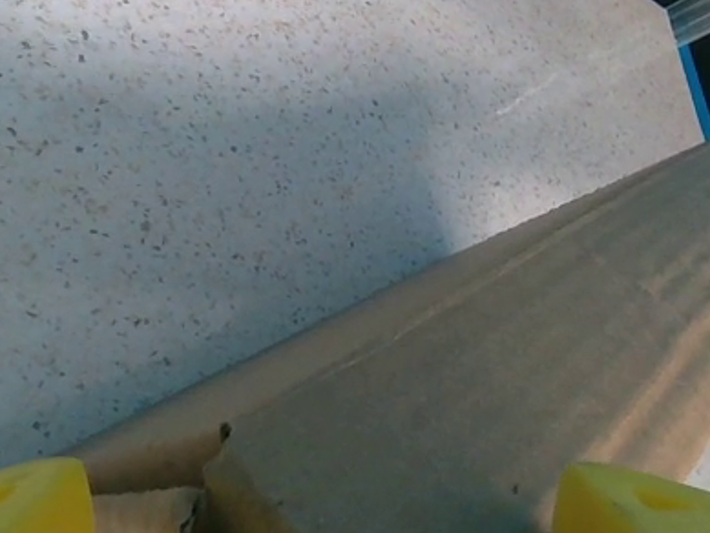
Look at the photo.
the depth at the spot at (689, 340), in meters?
0.17 meters, roughly.
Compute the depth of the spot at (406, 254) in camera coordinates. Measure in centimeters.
Maybe 38 centimeters.
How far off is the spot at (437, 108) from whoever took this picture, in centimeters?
Around 44 centimeters.
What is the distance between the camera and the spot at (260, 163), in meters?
Somewhere near 0.33 meters.
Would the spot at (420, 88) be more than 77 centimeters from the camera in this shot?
No
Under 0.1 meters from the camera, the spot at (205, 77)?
No
